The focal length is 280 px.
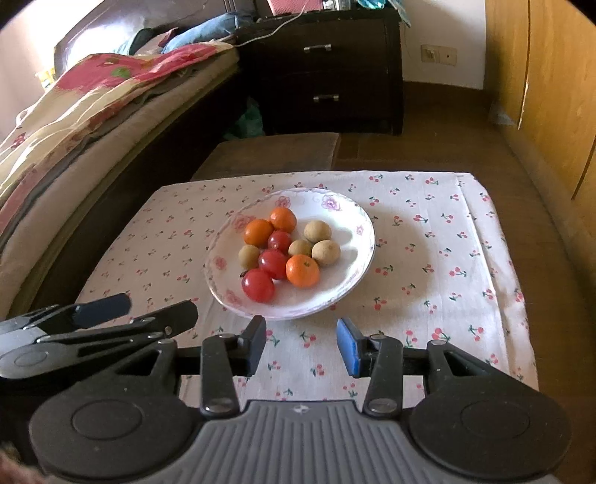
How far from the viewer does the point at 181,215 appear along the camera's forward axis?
0.426m

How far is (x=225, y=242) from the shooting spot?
32.7 cm

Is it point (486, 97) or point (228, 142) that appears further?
point (486, 97)

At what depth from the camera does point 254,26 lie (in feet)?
2.304

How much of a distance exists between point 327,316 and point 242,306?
0.274 ft

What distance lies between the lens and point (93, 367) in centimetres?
8.3

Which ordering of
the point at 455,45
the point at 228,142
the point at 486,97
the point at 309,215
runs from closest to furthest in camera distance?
the point at 309,215
the point at 228,142
the point at 455,45
the point at 486,97

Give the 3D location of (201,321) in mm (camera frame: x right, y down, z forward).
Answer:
(-110, 70, 290)

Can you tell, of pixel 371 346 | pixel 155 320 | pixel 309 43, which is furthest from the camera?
pixel 309 43

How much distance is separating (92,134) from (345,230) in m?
0.500

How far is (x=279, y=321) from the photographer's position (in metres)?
0.272

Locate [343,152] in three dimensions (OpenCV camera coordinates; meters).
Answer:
(0.151, -0.375, 0.932)

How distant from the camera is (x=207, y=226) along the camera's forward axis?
0.396 metres

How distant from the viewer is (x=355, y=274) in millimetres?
256

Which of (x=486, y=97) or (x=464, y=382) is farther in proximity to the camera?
(x=486, y=97)

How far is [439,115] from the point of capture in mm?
1027

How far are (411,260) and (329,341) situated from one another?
4.95 inches

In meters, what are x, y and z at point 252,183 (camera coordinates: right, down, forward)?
(-0.078, -0.120, 0.434)

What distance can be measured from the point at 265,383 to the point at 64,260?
387 millimetres

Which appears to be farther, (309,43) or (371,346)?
(309,43)

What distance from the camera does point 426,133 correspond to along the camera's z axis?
3.111ft

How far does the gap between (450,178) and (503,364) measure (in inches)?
10.73

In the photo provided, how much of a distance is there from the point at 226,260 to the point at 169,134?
45.4cm
